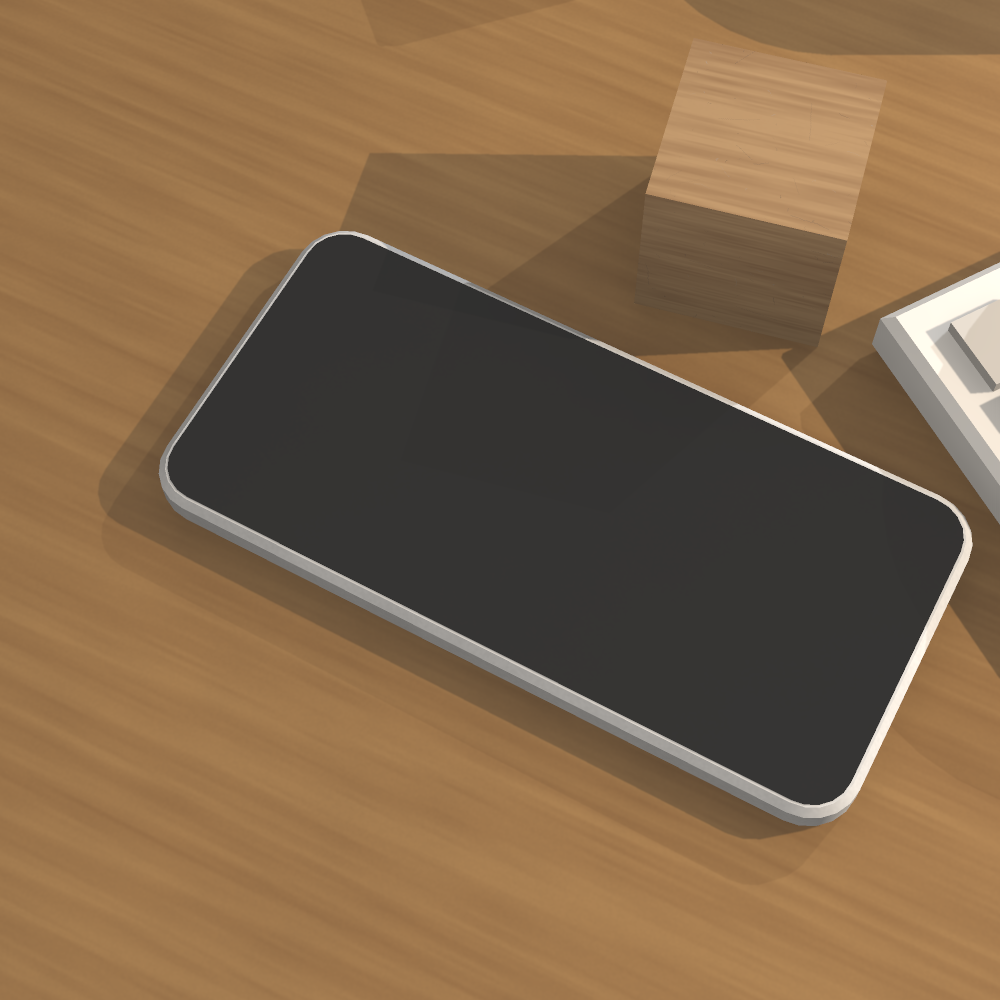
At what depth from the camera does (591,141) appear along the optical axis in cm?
41.5

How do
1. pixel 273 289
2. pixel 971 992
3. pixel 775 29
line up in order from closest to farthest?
1. pixel 971 992
2. pixel 273 289
3. pixel 775 29

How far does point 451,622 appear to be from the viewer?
0.356 metres

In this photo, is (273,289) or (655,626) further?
(273,289)

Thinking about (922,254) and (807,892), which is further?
(922,254)

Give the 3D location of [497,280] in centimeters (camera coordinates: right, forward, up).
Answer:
(-0.1, 39.9, 4.7)

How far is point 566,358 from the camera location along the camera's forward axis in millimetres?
381

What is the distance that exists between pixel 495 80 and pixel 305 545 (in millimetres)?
124

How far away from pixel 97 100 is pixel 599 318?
0.411ft

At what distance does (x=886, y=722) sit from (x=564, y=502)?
0.243 feet

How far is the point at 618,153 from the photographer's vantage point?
41.4cm

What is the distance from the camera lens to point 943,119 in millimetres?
417

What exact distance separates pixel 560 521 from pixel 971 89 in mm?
145

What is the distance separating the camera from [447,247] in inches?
15.87

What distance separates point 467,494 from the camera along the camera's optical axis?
36.8 cm

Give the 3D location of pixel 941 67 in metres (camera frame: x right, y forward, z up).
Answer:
(0.099, 0.423, 0.097)

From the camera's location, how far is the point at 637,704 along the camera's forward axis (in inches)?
13.72
